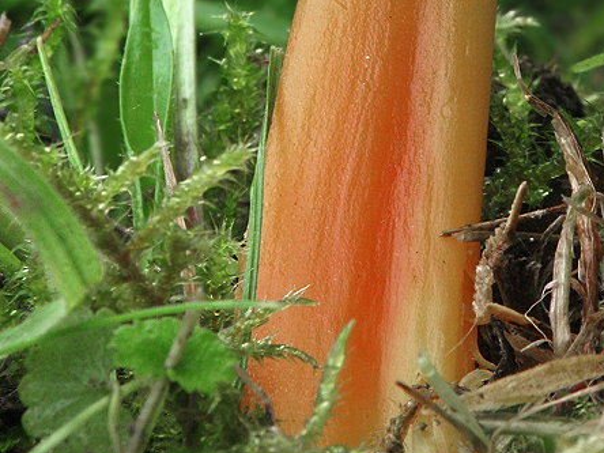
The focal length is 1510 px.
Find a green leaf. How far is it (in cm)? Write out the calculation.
Pixel: (259, 180)
Edges: (248, 297), (272, 46)
Apparent span = sqrt((272 - 248)^2 + (297 - 46)^2) = 252 px
True span: about 2.1 cm
Distance = focal length * true span / apparent span = 1510 * 2.1 / 252 = 12.6 cm
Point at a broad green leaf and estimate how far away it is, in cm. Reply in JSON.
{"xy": [146, 71], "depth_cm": 13.8}
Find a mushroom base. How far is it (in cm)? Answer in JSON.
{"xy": [387, 110], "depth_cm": 13.0}
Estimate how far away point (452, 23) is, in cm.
13.1
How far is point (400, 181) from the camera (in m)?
0.129
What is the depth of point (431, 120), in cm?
13.0
